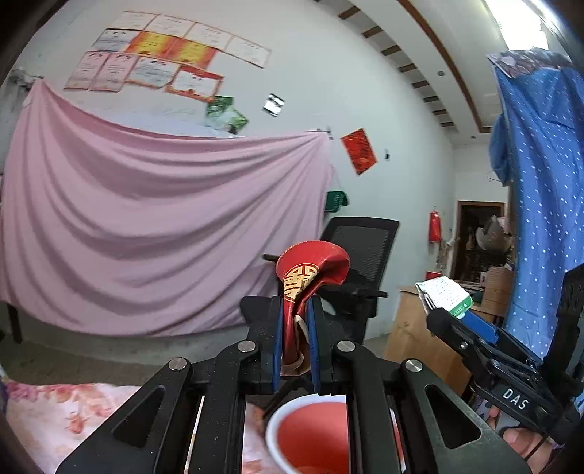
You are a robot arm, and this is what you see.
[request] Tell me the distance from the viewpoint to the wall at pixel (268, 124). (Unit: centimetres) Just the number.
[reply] 113.5
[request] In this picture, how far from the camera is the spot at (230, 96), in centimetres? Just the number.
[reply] 98.7
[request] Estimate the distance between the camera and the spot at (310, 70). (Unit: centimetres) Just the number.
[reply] 124.5
